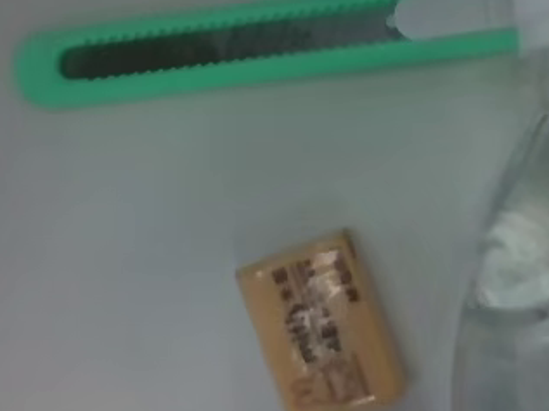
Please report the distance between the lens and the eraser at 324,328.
19 cm
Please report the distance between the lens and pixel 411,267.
20 cm
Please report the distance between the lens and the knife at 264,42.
20 cm
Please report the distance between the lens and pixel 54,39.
21 cm
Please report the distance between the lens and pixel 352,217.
20 cm
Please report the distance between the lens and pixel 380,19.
19 cm
